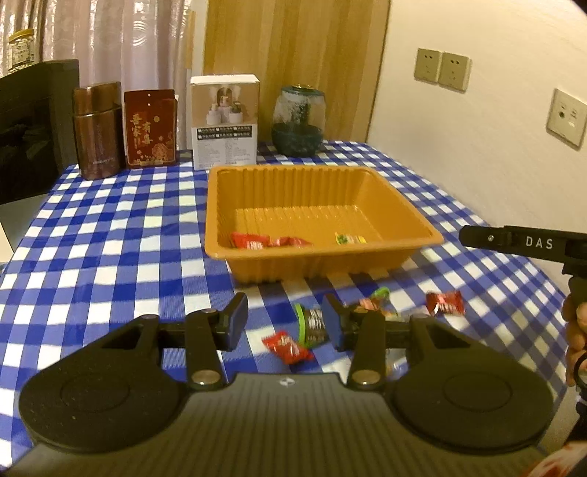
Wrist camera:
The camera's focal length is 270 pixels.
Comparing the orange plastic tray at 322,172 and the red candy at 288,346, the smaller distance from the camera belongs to the red candy.
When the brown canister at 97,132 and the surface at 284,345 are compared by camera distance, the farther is the brown canister at 97,132.
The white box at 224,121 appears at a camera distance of 20 inches.
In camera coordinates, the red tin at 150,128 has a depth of 19 inches.
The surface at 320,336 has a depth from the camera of 9 inches.
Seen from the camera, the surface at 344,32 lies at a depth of 23 inches.
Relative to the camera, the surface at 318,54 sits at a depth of 24 inches.
